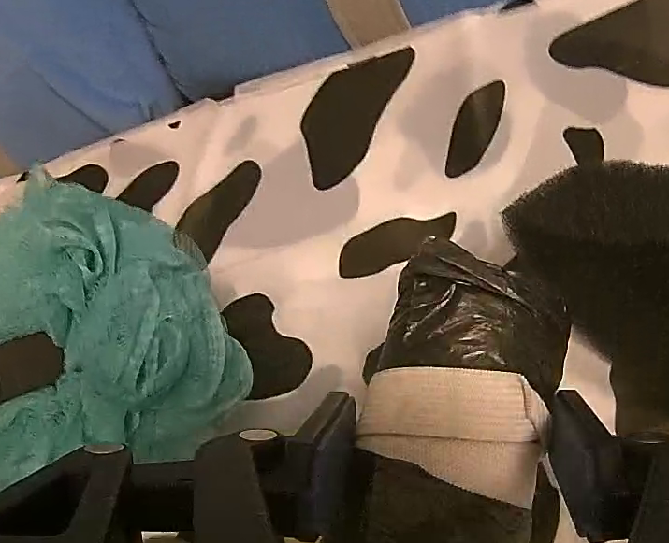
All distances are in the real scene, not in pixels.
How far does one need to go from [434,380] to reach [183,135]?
1.304 ft

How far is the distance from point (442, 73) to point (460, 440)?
29.5 centimetres

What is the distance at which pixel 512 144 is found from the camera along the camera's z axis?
32.9 centimetres

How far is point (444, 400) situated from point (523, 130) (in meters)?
0.24

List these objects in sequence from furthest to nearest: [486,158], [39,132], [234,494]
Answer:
[39,132] → [486,158] → [234,494]

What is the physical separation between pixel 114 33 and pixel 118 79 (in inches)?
1.42

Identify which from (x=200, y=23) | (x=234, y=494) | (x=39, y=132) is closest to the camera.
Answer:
(x=234, y=494)

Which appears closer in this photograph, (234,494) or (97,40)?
(234,494)

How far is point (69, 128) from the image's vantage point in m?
0.54

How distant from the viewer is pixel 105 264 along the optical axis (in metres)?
0.23

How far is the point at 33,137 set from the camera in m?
0.56

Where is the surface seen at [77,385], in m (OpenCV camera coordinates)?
(-0.091, 0.040, 0.231)

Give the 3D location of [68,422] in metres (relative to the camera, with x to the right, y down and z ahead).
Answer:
(-0.093, 0.052, 0.227)

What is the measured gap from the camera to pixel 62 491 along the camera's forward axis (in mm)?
88

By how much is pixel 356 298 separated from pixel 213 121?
20.5cm

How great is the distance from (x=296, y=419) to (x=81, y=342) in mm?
108

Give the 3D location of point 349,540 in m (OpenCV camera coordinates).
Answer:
(0.001, 0.046, 0.114)

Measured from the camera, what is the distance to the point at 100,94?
0.51 m

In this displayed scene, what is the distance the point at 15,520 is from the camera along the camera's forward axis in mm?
80

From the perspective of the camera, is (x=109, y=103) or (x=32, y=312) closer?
(x=32, y=312)

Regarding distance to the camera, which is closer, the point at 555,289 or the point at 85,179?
the point at 555,289

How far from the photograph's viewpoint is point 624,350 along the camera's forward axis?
0.20 metres

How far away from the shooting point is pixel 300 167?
1.348ft
